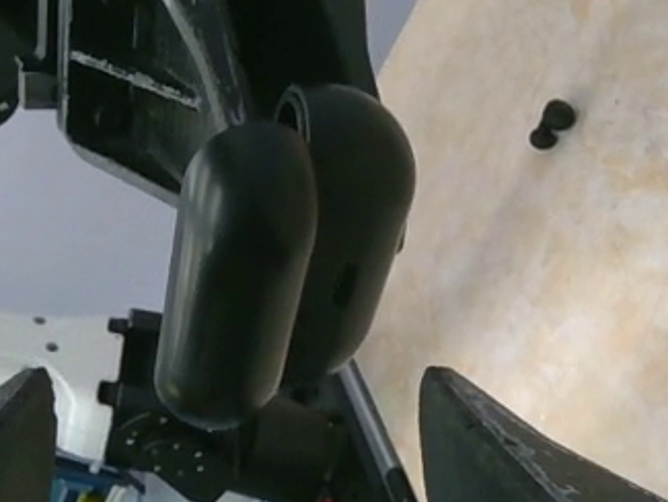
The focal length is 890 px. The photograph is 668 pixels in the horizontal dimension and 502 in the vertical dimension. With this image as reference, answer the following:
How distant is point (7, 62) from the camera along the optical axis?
11.70 inches

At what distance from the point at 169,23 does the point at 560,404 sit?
27.1 centimetres

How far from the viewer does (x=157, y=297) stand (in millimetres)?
814

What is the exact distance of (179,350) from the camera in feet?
0.511

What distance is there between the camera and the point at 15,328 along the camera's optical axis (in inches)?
18.25

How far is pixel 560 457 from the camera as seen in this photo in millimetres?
107

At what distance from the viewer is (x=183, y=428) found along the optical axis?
1.525ft

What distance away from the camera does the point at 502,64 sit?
544 millimetres

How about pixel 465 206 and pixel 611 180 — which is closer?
pixel 611 180

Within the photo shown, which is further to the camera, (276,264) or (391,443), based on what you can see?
(391,443)

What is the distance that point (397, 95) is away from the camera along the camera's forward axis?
660mm

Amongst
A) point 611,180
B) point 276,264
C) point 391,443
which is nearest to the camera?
point 276,264

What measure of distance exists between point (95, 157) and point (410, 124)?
427mm

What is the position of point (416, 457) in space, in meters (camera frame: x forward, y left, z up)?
(0.478, -0.043, -0.110)

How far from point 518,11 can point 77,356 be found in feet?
1.084

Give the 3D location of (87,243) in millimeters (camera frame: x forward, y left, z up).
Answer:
(775, 220, 6)

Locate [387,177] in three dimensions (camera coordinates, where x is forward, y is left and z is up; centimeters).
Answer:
(15.8, -0.9, 1.3)

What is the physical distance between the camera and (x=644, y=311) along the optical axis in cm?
37.4

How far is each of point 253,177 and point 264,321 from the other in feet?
0.083

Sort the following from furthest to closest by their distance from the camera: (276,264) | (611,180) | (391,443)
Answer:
(391,443)
(611,180)
(276,264)

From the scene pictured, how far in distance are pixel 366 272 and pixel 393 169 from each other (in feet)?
0.070

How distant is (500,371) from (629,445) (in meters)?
0.095
